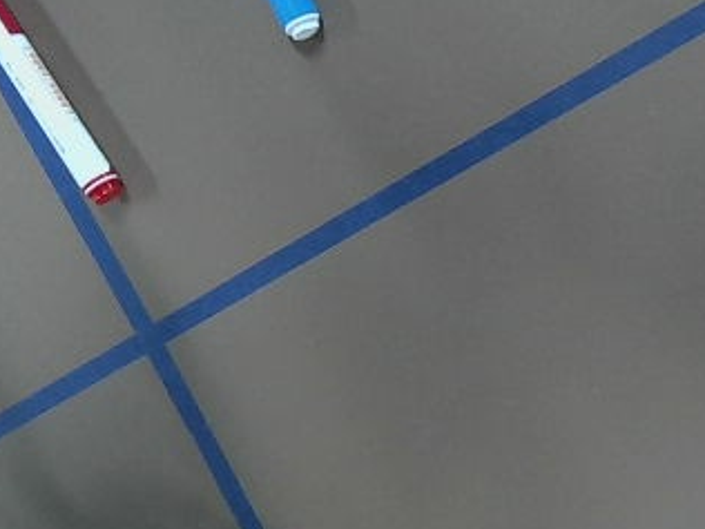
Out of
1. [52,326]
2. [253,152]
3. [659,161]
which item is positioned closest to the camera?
[659,161]

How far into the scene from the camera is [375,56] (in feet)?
1.351

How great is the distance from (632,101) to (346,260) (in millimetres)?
132

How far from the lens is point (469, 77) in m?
0.400

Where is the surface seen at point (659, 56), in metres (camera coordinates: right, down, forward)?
(0.114, -0.078, 0.375)

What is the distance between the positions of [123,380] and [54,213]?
8.0cm

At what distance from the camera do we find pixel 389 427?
431mm

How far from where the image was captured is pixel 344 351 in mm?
433

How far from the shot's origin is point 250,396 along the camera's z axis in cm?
45.1

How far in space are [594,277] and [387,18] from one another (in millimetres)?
131

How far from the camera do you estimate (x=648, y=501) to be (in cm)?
39.9

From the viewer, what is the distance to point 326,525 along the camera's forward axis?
0.447 m

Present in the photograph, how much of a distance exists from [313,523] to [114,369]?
0.112m

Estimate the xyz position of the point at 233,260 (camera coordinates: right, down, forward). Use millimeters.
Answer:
(-50, -2, 444)

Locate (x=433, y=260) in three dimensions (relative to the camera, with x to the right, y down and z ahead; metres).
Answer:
(0.033, -0.002, 0.415)

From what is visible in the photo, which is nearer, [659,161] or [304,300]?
[659,161]

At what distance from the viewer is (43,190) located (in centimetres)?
47.1

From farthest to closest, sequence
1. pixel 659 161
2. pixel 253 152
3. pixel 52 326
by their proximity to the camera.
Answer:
pixel 52 326 → pixel 253 152 → pixel 659 161

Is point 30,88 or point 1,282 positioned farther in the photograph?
point 1,282

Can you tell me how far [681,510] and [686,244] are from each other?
10.5cm

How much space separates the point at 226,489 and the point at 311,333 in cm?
8.3

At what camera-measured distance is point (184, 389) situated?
46.1cm
